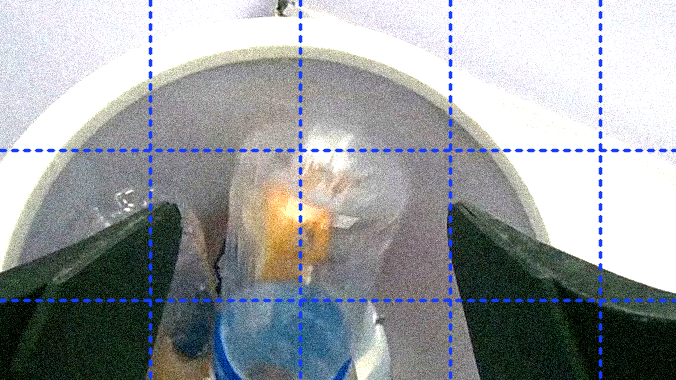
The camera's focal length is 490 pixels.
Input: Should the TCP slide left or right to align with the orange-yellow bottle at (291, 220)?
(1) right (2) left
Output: 2
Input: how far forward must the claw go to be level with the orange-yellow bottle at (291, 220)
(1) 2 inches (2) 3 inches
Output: 2
